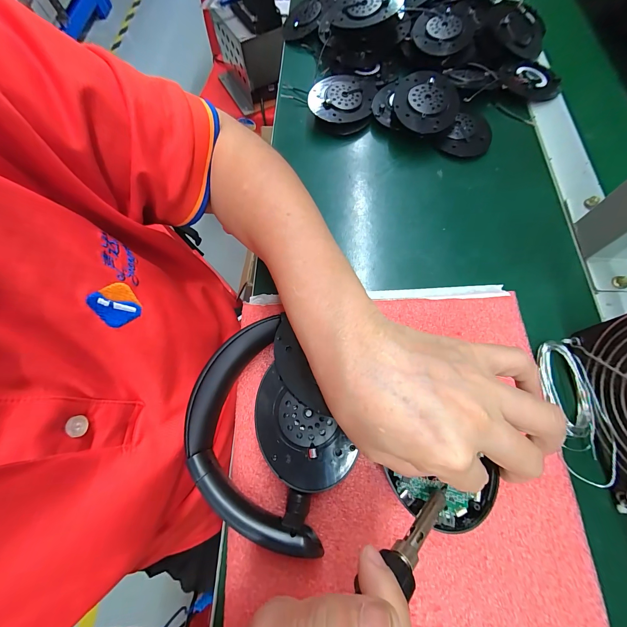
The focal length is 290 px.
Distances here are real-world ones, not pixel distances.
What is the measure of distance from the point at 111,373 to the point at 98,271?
0.06 m

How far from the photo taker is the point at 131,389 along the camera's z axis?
0.19m

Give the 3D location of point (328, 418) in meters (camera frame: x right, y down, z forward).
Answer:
(0.010, 0.070, 0.190)

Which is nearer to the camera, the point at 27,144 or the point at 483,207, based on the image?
the point at 27,144

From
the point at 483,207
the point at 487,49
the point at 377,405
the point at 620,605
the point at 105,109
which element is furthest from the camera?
the point at 487,49

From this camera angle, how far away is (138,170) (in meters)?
0.18

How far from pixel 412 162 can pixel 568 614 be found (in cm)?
37.6

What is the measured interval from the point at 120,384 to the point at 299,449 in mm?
124

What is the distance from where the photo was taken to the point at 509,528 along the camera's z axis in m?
0.19

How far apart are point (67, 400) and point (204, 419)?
0.08 m

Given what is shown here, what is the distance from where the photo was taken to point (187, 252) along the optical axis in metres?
0.27

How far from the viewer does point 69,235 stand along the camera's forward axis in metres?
0.16

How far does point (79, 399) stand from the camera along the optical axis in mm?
163

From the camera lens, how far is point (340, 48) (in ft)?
1.16

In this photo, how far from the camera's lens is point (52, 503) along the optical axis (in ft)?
0.52

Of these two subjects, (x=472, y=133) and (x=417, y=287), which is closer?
(x=417, y=287)

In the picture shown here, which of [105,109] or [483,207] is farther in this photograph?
[483,207]

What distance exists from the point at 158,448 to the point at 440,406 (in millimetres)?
198

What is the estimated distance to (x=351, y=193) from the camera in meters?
0.30

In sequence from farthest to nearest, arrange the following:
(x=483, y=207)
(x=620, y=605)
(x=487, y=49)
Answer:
(x=487, y=49)
(x=483, y=207)
(x=620, y=605)

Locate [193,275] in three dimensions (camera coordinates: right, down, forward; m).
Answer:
(-0.120, -0.039, 0.286)

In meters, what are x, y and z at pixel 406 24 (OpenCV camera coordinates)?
(0.113, -0.353, 0.350)

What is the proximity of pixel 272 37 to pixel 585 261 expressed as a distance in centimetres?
74.2
